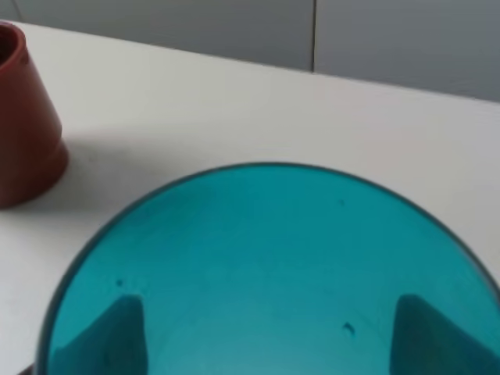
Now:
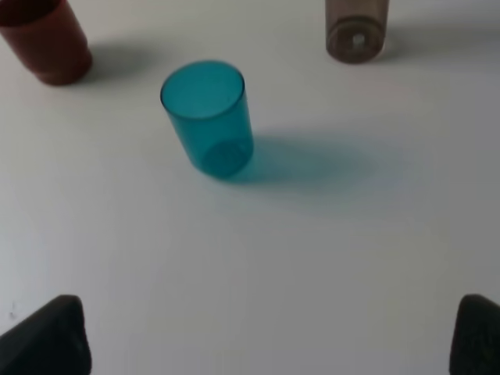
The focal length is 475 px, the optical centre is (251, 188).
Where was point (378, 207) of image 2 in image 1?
out of view
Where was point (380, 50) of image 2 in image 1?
out of view
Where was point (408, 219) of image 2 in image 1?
out of view
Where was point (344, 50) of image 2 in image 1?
out of view
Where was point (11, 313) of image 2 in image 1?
out of view
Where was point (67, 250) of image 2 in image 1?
out of view
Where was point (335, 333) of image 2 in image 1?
out of view
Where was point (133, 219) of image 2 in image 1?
out of view
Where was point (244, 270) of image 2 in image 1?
out of view
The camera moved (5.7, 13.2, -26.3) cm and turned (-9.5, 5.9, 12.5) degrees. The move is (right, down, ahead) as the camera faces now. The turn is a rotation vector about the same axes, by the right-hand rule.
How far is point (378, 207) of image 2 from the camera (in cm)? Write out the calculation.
In image 1: out of view, so can't triangulate
Estimated depth ≈ 40.1 cm
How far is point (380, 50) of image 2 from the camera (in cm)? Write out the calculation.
In image 1: out of view, so can't triangulate
Estimated depth ≈ 49.7 cm
